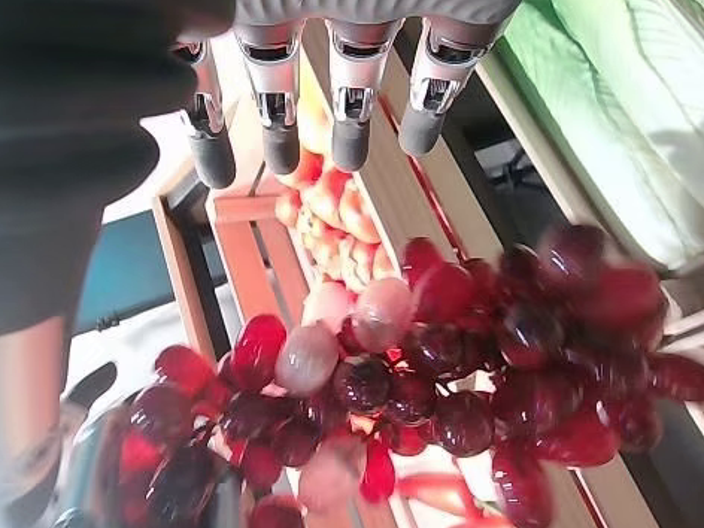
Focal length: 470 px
Does the camera see pixel <452, 146> from a shorter distance than pixel <446, 2>? Return a boolean.
Answer:
False
Does the camera see pixel <381, 228> from a shorter distance than pixel <299, 249>? Return a boolean.
Answer:
True
Does the camera see pixel <679, 132> from a shorter distance than pixel <330, 242>? Return a boolean.
Answer:
True
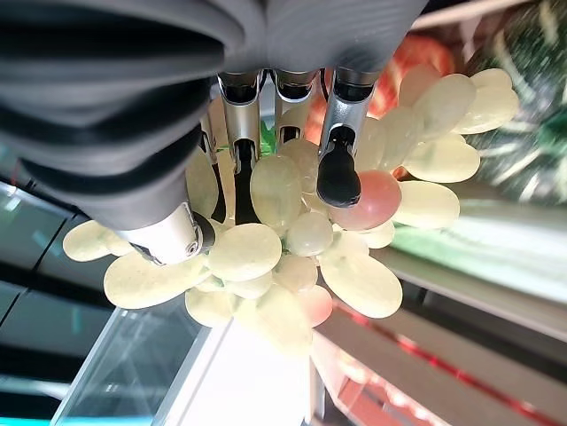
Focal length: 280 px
Does the camera see pixel <261, 52> from a shorter distance than pixel <257, 137>? Return a boolean.
Answer:
True
Does the camera see pixel <197, 139> from a shorter distance than pixel <120, 303>? Return a boolean.
Answer:
True
Does the camera see pixel <377, 179> from a shorter distance than pixel <182, 161>? Return a boolean.
Answer:
False
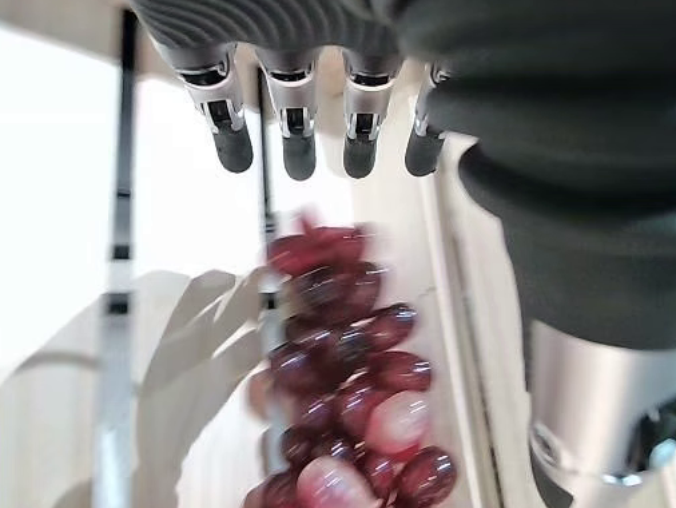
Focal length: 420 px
Does the camera see pixel <71, 165> from a shorter distance than pixel <305, 491>? Return a boolean.
Answer:
False
Does the camera see pixel <314, 237> from a shorter distance than pixel <592, 495>? Return a boolean.
Answer:
False
Does the camera see pixel <285, 292> from a shorter distance than pixel <83, 246>? Return a boolean.
Answer:
False
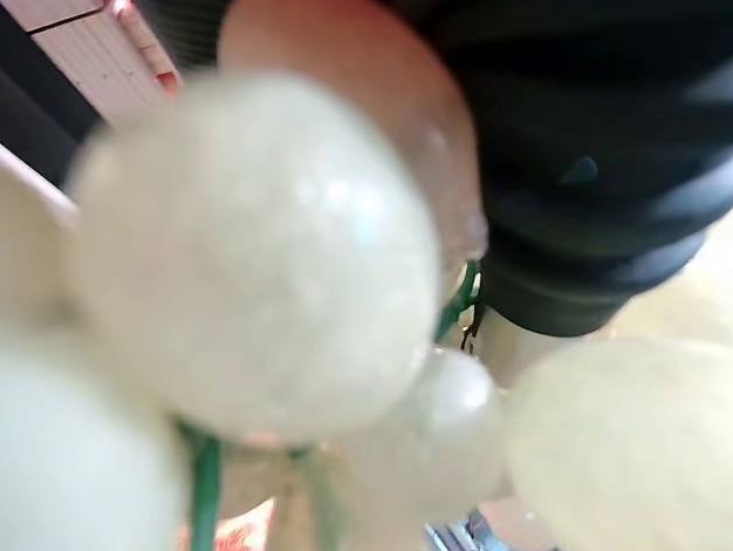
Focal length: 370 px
Does the camera see pixel <587, 294> from a shorter distance than pixel <559, 21>? Return a boolean.
Answer:
False
Does the camera see pixel <149, 238> from a shorter distance than pixel <290, 454>? Return a boolean.
Answer:
False
